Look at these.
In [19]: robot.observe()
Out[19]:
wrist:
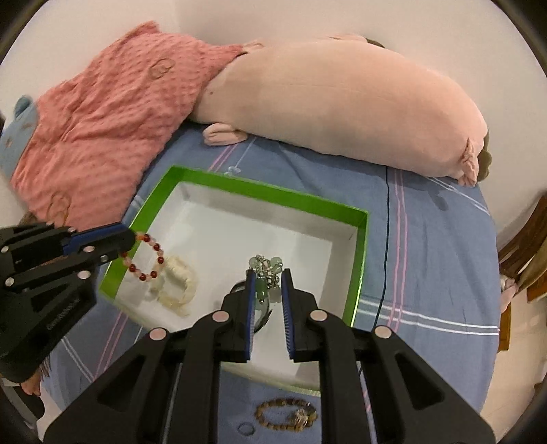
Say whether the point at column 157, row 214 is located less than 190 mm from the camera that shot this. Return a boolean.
False
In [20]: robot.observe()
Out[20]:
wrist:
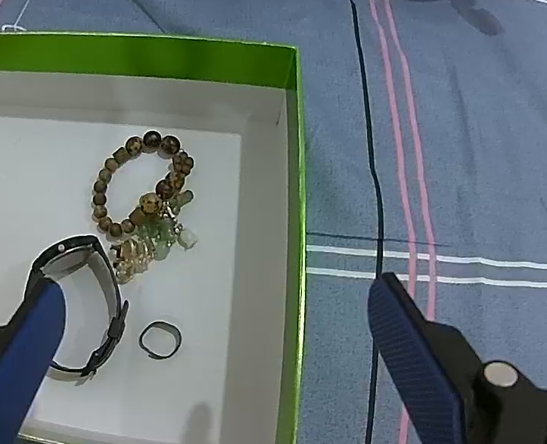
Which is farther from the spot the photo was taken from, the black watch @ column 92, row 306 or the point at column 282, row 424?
The black watch @ column 92, row 306
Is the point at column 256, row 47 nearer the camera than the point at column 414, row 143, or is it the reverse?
The point at column 256, row 47
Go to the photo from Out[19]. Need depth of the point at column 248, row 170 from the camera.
~366 mm
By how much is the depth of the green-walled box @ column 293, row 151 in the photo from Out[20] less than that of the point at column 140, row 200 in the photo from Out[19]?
102 mm
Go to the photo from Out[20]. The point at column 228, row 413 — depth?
~229 mm
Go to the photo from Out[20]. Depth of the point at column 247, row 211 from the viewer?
~273 mm
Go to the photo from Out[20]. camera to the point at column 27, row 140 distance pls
~272 mm
